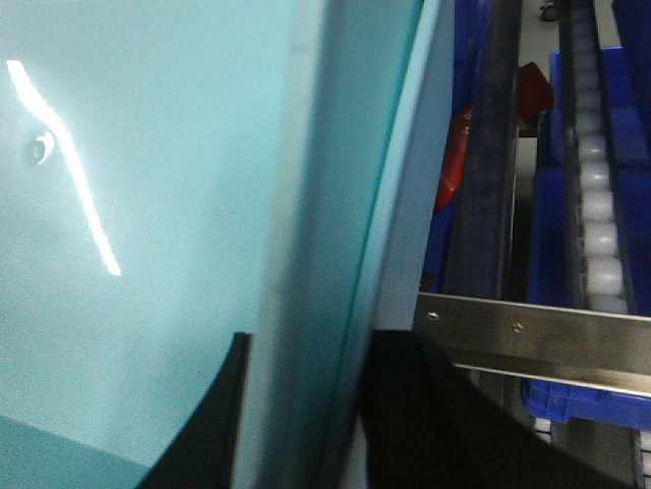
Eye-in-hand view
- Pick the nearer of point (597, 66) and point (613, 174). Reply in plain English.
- Between point (613, 174) and point (597, 66), the nearer to the camera turns out to be point (613, 174).
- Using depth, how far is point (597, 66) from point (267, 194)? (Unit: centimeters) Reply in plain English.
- Point (597, 66) and point (267, 194) sit about 50.4 cm from each other.
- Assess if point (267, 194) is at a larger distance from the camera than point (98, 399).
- nope
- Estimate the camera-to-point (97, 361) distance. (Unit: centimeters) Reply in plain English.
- Measured from the camera, point (97, 361) is 20.4 cm away.
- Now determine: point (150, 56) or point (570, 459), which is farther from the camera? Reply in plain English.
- As for point (150, 56) and point (570, 459), the farther away is point (150, 56).
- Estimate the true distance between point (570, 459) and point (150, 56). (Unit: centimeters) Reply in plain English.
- Straight-line distance, point (570, 459) to point (150, 56): 18.6 cm.
